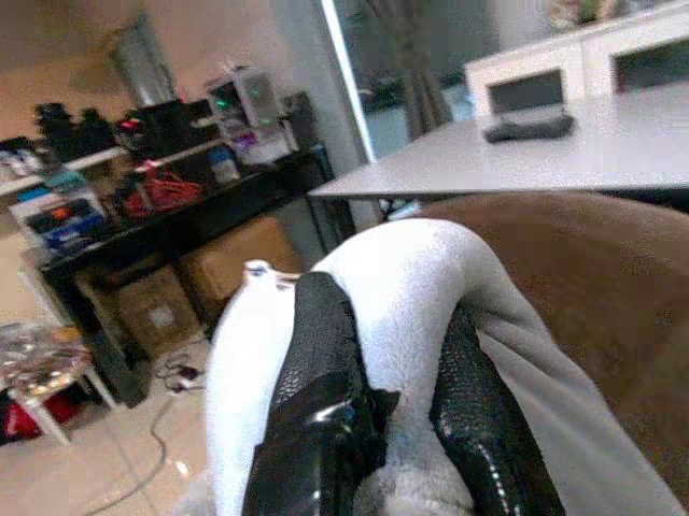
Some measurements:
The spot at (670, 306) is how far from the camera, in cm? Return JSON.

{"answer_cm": 41}

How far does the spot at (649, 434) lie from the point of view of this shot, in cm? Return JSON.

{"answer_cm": 39}

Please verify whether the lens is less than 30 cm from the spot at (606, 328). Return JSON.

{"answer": false}

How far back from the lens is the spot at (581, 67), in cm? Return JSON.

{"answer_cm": 110}

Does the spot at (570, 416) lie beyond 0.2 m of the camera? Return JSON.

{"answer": false}

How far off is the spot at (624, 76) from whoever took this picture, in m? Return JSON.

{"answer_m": 1.04}

